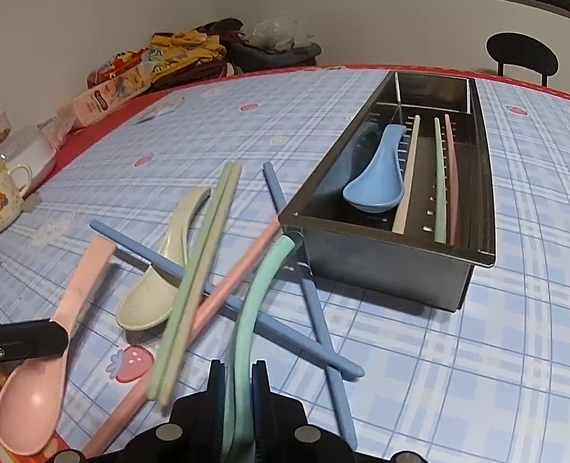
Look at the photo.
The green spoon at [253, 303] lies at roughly 13.4 cm from the camera.
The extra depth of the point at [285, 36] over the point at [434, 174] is 77.5 cm.
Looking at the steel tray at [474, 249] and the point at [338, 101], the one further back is the point at [338, 101].
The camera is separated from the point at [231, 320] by 16.3 cm.
